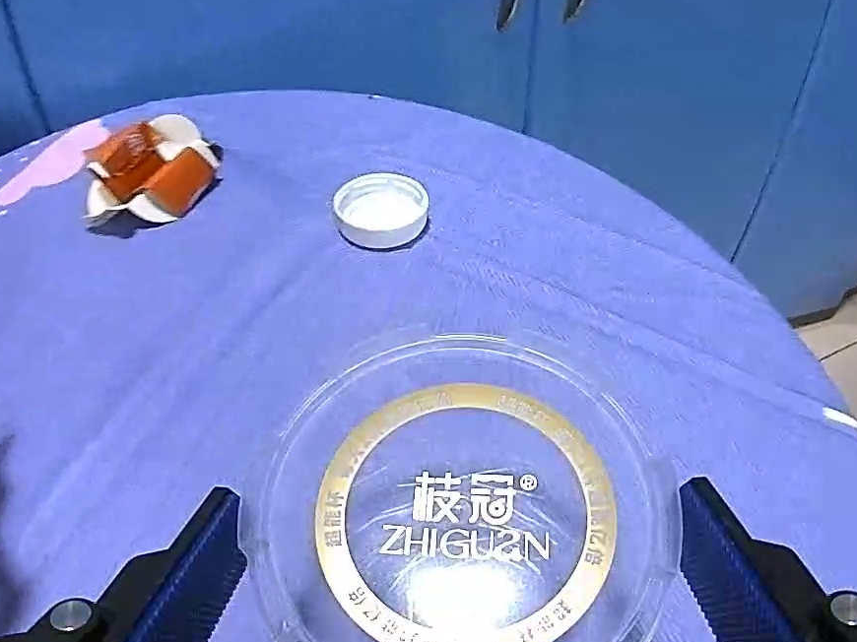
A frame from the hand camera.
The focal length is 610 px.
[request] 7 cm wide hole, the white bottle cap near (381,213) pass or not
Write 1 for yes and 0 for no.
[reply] 1
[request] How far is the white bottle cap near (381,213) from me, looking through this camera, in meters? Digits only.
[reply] 0.25
